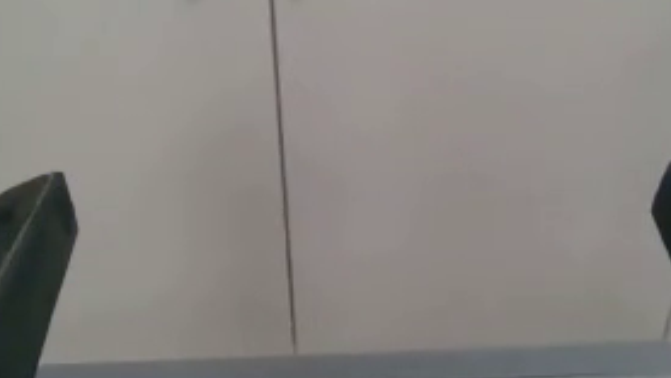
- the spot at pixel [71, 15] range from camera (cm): 62
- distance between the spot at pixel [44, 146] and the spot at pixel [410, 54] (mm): 324
